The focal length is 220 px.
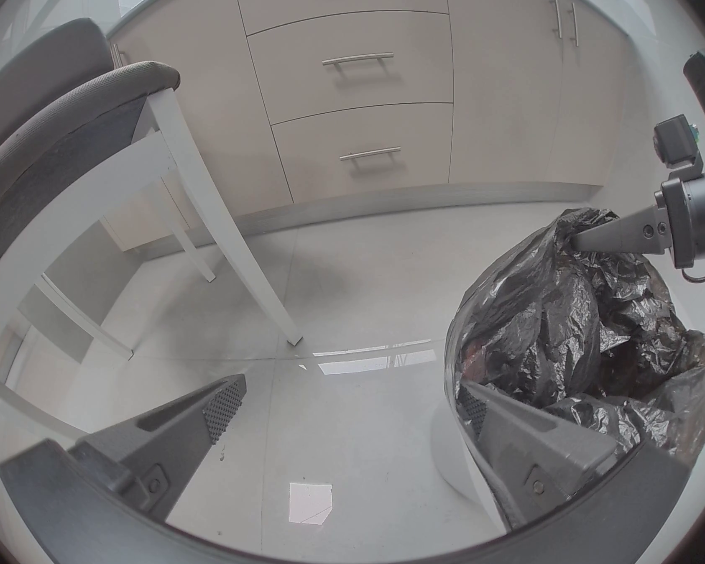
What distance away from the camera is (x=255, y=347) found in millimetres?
411

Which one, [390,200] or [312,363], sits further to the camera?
[390,200]

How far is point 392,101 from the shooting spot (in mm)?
407

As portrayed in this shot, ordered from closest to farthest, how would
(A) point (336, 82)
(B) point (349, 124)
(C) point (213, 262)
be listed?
(A) point (336, 82) < (B) point (349, 124) < (C) point (213, 262)

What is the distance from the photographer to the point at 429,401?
12.20 inches

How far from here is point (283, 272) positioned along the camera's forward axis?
556 millimetres

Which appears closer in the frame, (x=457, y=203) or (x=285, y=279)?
(x=285, y=279)

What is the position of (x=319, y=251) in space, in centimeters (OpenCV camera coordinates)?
(-9.1, -8.7, 59.8)

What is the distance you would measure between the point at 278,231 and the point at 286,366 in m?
0.479

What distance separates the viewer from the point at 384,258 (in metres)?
0.546

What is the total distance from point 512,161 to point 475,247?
309 mm

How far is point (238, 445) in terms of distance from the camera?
281 millimetres

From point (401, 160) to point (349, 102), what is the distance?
19.7 cm

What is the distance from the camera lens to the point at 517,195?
0.640 metres

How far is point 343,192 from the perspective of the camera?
0.572 meters

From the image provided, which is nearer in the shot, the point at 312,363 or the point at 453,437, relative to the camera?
the point at 453,437

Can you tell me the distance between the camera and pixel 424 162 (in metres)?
0.521

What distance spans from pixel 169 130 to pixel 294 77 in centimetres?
38.9

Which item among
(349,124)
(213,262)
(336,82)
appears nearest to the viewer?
(336,82)

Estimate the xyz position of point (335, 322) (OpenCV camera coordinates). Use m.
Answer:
(-0.034, 0.083, 0.432)

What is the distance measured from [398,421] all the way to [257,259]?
55.2cm

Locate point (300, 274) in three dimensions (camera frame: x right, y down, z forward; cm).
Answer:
(-13.1, -2.0, 54.3)

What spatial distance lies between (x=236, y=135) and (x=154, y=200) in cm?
25.3
